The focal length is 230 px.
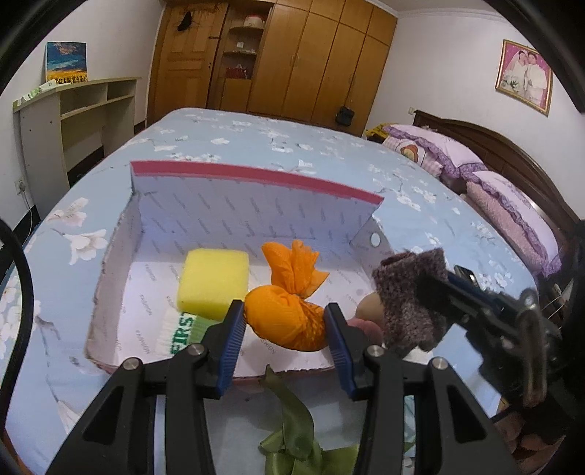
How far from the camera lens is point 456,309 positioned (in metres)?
0.094

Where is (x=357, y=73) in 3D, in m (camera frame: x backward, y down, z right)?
(-2.124, -2.290, 0.970)

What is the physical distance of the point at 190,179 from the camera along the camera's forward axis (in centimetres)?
19.1

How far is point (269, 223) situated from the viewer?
257 millimetres

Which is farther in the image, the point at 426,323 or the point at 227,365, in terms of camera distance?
the point at 426,323

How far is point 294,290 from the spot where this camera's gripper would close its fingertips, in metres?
0.013

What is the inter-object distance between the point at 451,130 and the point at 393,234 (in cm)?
194.9

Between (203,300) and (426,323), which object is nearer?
(426,323)

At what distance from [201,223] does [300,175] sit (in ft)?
0.390

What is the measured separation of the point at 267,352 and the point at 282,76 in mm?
2854

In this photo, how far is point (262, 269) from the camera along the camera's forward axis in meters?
0.236

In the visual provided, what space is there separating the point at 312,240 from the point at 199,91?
125.53 inches

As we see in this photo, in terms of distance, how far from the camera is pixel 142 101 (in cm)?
208.5

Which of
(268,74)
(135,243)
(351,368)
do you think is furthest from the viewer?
(268,74)

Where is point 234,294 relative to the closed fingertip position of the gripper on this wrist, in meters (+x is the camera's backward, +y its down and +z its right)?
(-0.039, 0.000, -0.037)

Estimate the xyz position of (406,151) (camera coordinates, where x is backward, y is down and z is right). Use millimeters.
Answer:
(-1214, -652, 813)

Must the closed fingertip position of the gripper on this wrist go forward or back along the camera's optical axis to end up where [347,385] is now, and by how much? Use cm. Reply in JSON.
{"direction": "back", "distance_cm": 6.3}

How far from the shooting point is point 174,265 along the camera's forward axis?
20.7 cm

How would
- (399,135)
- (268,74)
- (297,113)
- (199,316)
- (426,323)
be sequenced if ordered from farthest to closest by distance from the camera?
1. (297,113)
2. (268,74)
3. (399,135)
4. (199,316)
5. (426,323)

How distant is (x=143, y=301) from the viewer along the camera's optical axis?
17.2cm

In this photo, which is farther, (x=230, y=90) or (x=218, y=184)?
(x=230, y=90)

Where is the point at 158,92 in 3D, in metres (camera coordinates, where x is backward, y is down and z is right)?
(-2.202, -2.214, -1.749)

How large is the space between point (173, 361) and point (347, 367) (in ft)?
0.208

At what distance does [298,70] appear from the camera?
2043 mm

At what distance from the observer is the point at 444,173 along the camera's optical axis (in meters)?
1.023

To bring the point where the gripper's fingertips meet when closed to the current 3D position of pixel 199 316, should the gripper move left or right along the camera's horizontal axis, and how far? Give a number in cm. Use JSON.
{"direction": "left", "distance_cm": 6.3}

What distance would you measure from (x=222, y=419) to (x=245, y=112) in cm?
291.0
